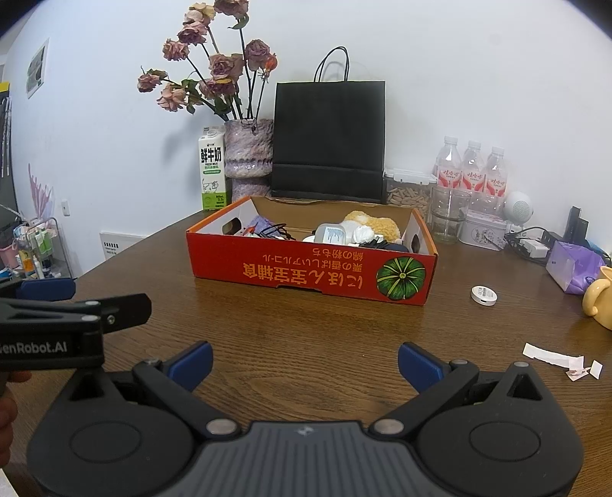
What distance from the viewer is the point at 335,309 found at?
13.25 inches

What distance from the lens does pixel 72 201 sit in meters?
1.115

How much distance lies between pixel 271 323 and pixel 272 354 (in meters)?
0.050

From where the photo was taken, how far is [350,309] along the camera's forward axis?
33.7 centimetres

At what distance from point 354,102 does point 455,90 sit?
273mm

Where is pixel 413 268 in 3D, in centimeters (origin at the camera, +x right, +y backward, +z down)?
(12.5, -31.9, -0.9)

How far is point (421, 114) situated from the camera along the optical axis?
571 millimetres

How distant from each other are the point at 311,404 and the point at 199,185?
0.830 metres

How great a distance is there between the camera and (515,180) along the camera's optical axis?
555 mm

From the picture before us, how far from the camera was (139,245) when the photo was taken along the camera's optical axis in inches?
20.78

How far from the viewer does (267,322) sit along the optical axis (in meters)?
0.313

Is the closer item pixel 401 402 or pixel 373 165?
pixel 401 402

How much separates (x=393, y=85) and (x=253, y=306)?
2.017 ft

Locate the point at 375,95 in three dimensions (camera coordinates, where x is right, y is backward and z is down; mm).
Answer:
(142, -489, -373)

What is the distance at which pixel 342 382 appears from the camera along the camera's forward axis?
23.7 cm

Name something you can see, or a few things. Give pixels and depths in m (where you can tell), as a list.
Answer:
- white container (332, 233): 0.369 m
- red cardboard box (306, 273): 0.354 m
- small white round disc (483, 295): 0.346 m
- purple pack (573, 268)

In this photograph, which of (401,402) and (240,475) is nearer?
(240,475)

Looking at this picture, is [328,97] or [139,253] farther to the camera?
[328,97]
